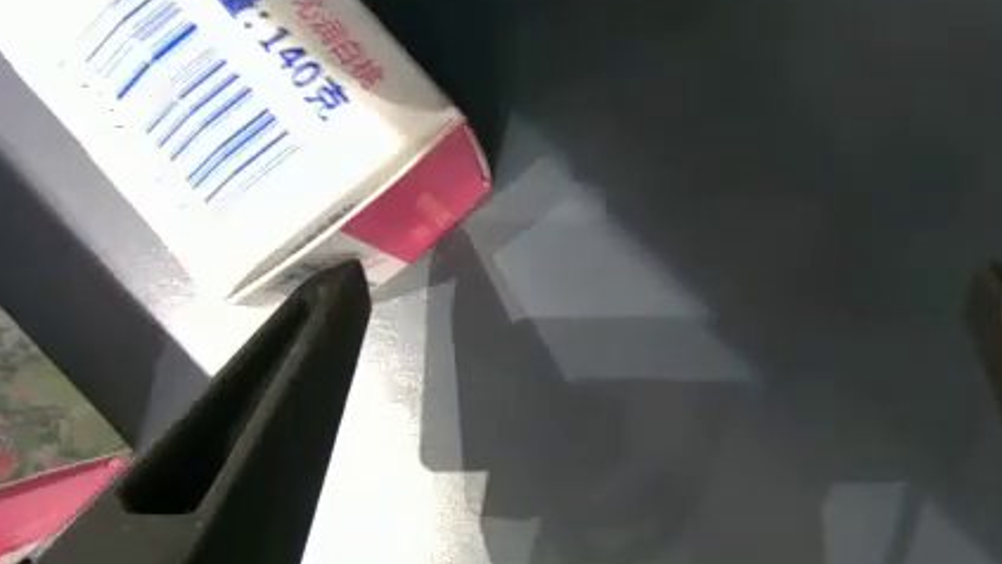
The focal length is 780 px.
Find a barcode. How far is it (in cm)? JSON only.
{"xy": [171, 86], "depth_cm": 10.4}
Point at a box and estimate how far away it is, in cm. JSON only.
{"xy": [252, 110], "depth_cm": 10.5}
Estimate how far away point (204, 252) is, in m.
0.105
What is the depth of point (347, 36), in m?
0.113
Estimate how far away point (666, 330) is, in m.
0.168
